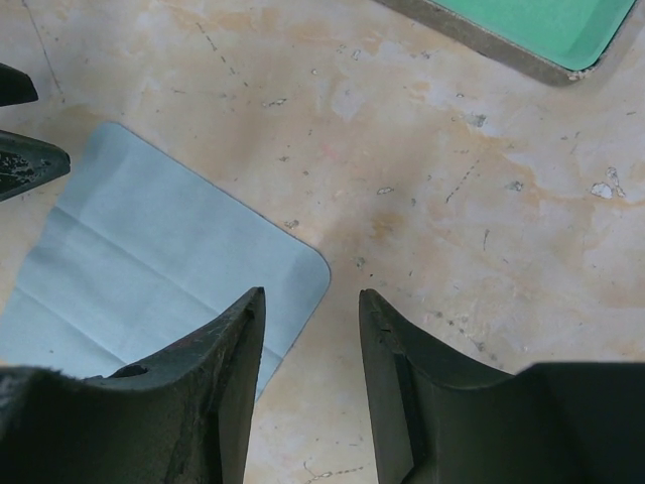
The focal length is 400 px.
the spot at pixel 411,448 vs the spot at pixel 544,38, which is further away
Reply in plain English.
The spot at pixel 544,38 is the farther one.
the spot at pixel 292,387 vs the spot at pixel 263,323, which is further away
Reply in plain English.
The spot at pixel 292,387 is the farther one.
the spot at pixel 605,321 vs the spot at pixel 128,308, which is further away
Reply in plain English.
The spot at pixel 128,308 is the farther one.
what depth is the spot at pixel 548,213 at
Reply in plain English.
Roughly 15.9 centimeters from the viewpoint.
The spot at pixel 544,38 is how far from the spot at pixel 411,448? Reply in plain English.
Around 16.0 centimeters.
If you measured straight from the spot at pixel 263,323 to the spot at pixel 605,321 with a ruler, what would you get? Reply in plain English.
13.7 centimeters or so.
